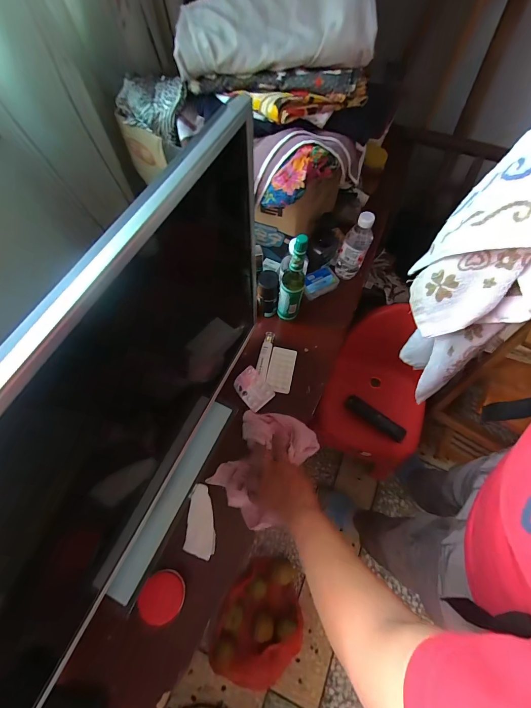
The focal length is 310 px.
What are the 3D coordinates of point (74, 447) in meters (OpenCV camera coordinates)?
(-0.343, 0.169, 0.552)

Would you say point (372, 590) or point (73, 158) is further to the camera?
point (73, 158)

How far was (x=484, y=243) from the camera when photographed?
0.331m

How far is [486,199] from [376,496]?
1082 mm

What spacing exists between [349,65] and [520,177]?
340 millimetres

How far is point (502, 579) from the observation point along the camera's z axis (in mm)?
322

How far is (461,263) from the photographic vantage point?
369mm

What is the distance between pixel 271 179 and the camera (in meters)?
0.506

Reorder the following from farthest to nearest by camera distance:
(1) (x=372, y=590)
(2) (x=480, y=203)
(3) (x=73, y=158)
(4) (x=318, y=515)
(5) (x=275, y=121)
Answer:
(3) (x=73, y=158) → (5) (x=275, y=121) → (4) (x=318, y=515) → (2) (x=480, y=203) → (1) (x=372, y=590)

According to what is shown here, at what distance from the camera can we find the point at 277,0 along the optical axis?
45.6cm

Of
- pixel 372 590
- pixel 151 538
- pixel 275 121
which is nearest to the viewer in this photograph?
pixel 372 590

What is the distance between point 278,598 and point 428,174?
144.4 cm

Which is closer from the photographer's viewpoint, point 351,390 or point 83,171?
point 83,171

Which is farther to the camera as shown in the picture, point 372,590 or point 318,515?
point 318,515

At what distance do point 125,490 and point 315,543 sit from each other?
0.378m

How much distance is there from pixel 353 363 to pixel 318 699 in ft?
3.292

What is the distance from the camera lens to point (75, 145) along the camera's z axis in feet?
1.957

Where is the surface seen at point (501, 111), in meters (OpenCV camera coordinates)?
(0.887, -0.911, 1.156)

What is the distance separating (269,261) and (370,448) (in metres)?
0.626

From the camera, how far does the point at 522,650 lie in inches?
6.45

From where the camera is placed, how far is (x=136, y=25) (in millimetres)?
579

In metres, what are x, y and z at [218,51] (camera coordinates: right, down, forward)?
(-0.069, -0.445, 0.452)

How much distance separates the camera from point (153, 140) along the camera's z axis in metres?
0.582
